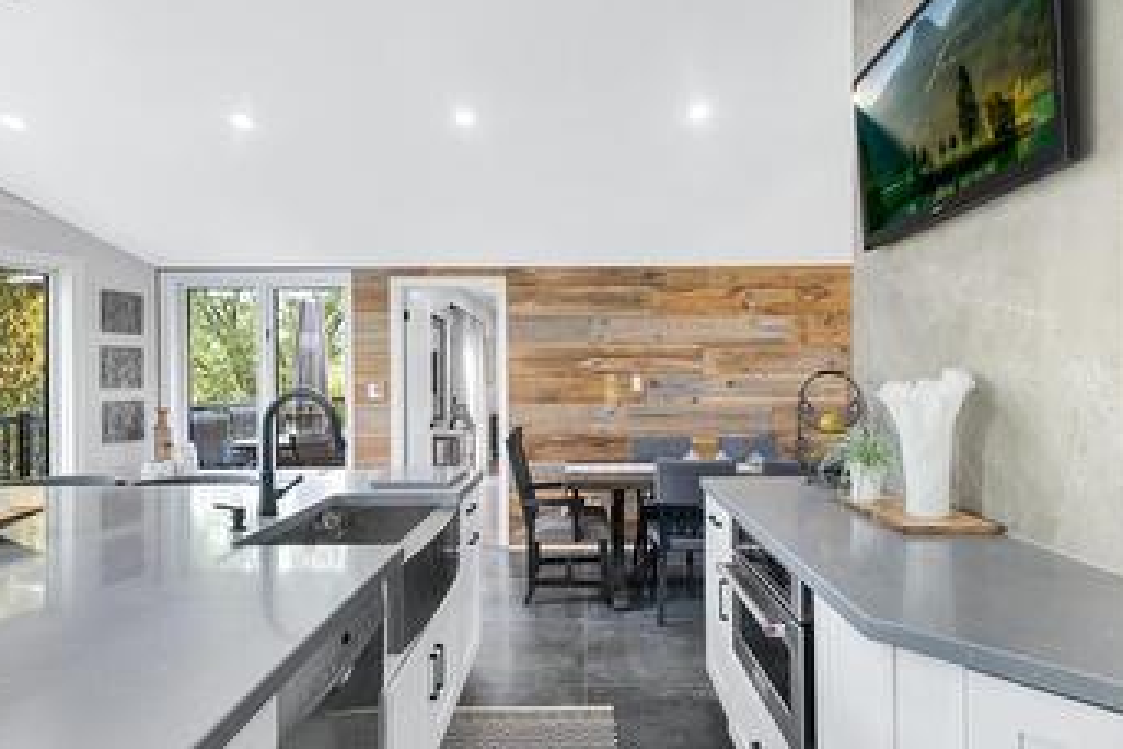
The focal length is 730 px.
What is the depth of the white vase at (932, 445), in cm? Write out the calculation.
Edge pixels: (943, 369), (943, 520)
Physical size ≈ 38.0 cm
Apparent size = 520 - 369 = 151 px
Depth = focal length · physical size / apparent size = 730 · 38.0 / 151 = 183.7 cm
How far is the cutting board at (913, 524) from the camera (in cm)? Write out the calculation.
Edge pixels: (847, 504), (1004, 531)
Physical size ≈ 38.2 cm
Apparent size = √((1004 - 847)² + (531 - 504)²) = 159 px
Depth = focal length · physical size / apparent size = 730 · 38.2 / 159 = 175.4 cm
